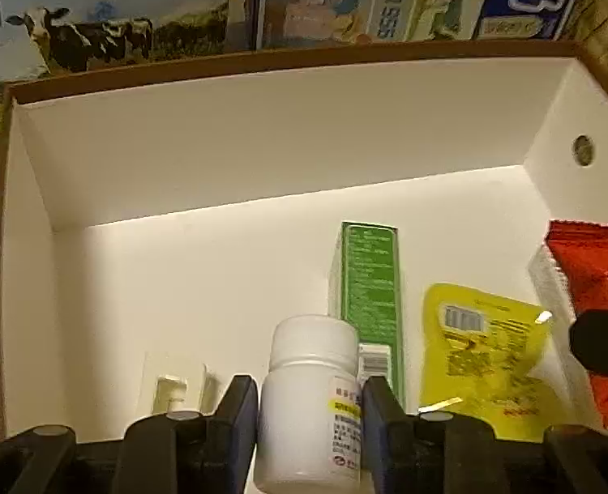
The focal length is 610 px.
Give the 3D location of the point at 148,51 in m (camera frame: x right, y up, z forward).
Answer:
(-0.098, 0.123, 0.359)

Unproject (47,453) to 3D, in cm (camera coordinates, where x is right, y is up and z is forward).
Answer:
(-4.1, -3.3, 8.6)

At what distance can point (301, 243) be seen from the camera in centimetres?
36.4

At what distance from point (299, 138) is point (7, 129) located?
0.162 m

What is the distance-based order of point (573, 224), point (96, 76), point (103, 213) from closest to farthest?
point (573, 224), point (96, 76), point (103, 213)

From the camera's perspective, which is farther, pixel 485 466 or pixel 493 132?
pixel 493 132

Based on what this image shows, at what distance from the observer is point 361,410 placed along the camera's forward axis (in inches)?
5.58

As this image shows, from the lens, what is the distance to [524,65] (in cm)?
34.0

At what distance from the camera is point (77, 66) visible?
13.73 inches

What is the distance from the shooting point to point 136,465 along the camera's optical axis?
0.084 meters

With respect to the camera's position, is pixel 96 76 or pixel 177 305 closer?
pixel 96 76

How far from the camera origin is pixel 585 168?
1.179ft

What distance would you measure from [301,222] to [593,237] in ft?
0.721

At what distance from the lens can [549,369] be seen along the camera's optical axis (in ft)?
1.056

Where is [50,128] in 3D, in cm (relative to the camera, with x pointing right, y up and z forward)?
(-12.9, 6.0, 28.4)

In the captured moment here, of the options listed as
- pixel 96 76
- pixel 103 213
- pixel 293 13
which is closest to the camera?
pixel 96 76

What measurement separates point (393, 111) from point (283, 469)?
25.8 cm

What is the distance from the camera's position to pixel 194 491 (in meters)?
0.103

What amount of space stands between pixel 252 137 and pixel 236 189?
0.043 metres

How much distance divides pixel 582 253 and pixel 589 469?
0.108m

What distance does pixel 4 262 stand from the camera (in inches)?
8.35

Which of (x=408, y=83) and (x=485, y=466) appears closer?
(x=485, y=466)

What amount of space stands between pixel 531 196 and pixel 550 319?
0.359ft
